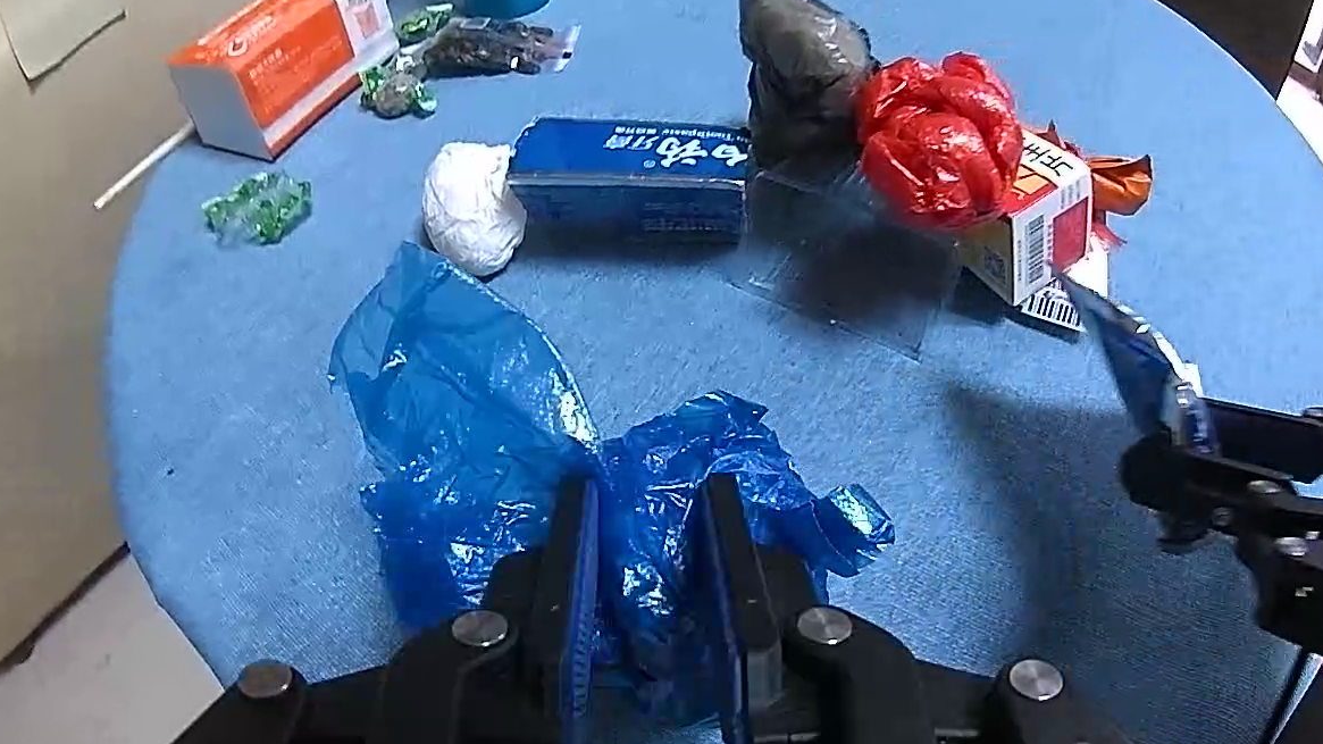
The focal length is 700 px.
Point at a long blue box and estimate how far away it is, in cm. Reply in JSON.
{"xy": [635, 180], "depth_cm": 25.6}
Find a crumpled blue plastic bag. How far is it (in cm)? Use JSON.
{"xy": [516, 446], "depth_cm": 12.7}
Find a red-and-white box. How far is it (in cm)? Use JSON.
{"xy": [1038, 231], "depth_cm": 22.4}
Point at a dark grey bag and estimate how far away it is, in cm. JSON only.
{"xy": [800, 66], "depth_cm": 22.5}
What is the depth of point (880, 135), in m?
0.21
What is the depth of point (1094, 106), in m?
0.36
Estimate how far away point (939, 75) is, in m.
0.21
